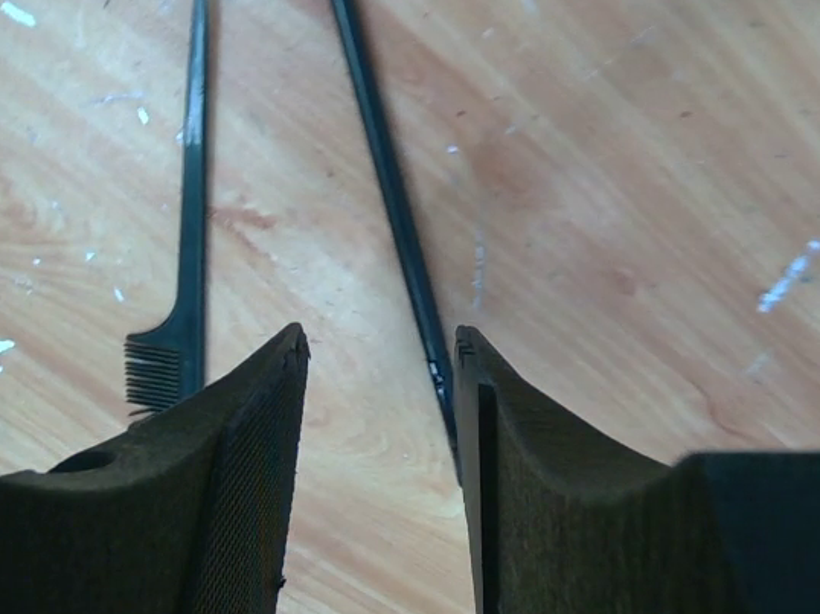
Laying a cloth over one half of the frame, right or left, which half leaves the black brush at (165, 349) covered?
left
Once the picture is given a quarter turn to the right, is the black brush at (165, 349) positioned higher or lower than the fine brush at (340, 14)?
higher
